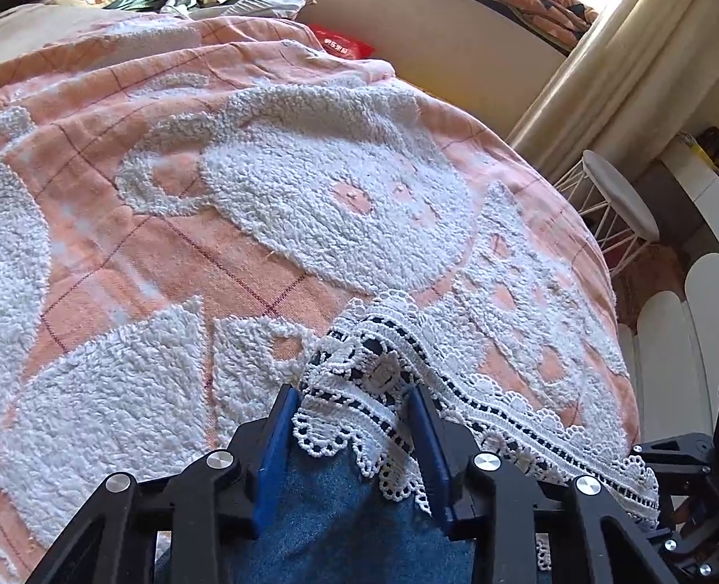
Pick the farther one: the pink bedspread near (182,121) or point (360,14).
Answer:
point (360,14)
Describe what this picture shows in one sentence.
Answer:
A gripper is at a piece of blue denim with white lace trim on a bed covered by a peach and white fluffy patterned blanket, with a curtain and a stool in the background.
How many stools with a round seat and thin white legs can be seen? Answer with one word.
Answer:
One
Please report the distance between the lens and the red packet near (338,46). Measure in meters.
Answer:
1.303 m
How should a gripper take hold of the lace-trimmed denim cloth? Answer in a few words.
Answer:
Pinch a fold gently, without snagging the lace.
